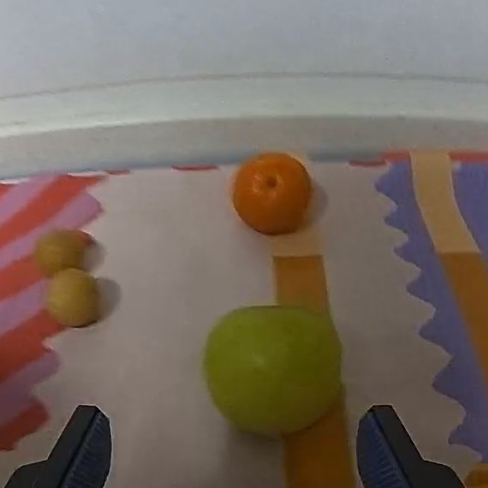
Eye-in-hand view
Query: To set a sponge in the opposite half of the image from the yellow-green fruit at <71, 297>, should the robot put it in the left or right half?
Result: right
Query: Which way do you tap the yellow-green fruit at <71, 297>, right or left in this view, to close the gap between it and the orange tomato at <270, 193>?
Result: right
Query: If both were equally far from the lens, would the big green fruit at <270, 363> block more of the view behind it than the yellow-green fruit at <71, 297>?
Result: yes
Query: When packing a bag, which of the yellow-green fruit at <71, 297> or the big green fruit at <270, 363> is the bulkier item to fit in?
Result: the big green fruit
